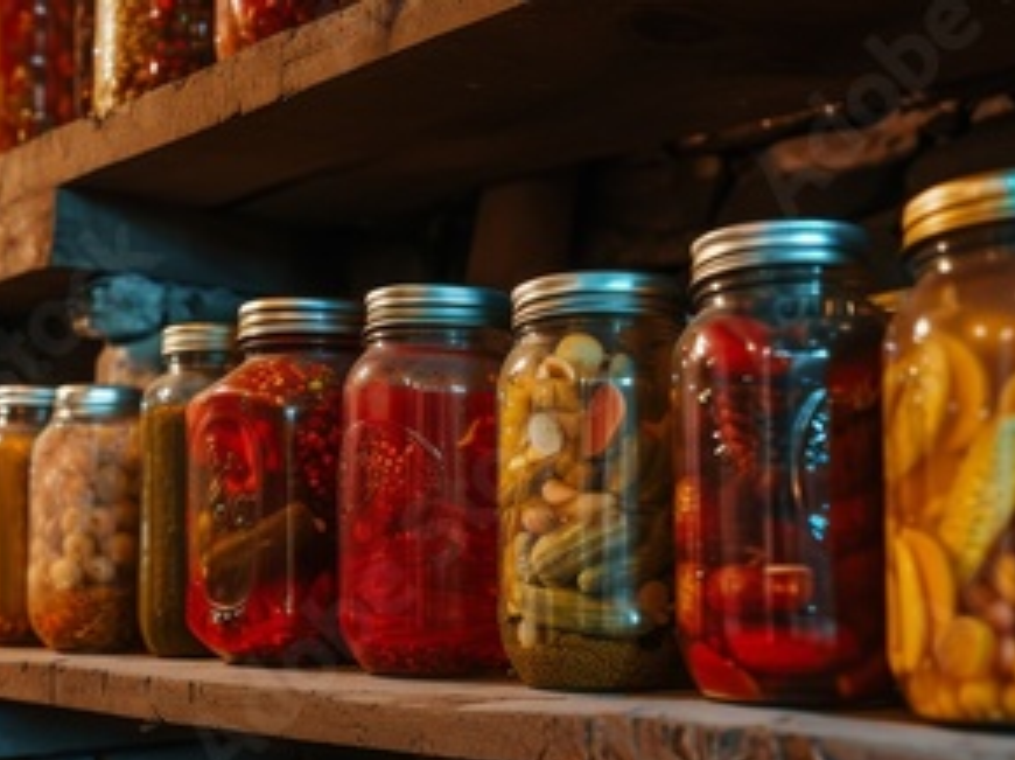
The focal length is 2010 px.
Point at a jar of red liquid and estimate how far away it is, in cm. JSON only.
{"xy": [782, 467], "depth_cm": 73.2}
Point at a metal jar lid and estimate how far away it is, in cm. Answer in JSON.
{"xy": [1002, 201], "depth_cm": 68.6}
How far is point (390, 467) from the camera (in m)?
0.872
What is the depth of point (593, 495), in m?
0.794
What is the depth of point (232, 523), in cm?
94.0
